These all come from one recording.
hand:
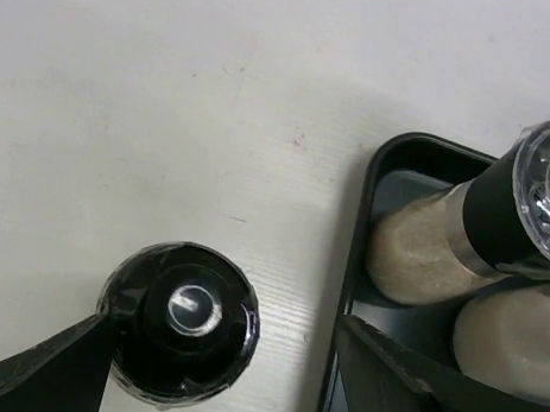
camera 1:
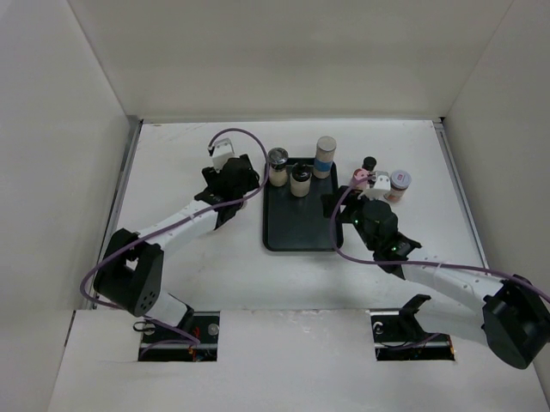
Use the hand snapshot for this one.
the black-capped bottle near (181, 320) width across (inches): 1.9
